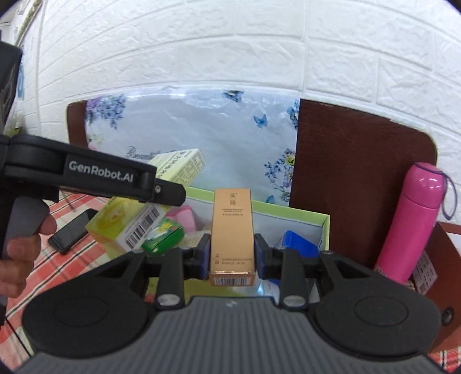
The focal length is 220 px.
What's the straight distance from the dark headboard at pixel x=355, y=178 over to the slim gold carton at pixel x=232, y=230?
206 millimeters
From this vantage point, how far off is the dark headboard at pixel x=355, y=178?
255 millimeters
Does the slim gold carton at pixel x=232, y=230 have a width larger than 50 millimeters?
No
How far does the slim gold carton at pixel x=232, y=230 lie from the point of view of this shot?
141 millimeters
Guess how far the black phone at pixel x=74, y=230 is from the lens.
351 millimeters
